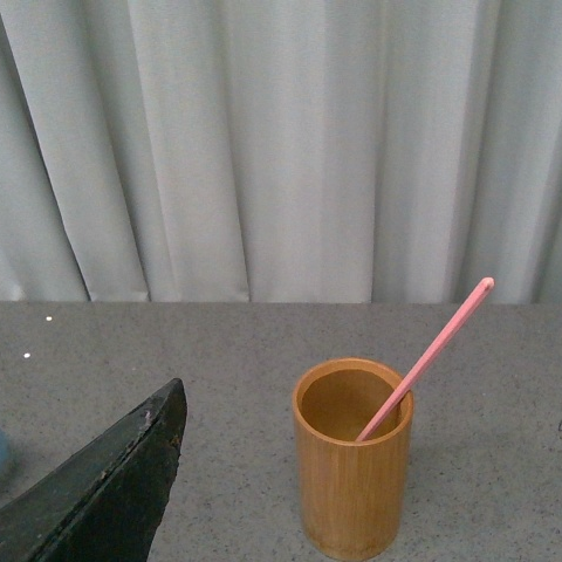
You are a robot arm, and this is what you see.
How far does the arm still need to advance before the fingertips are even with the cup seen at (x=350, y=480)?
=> Around 11.6 centimeters forward.
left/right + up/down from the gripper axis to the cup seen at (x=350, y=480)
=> You'd move 0.5 centimeters right and 18.1 centimeters down.
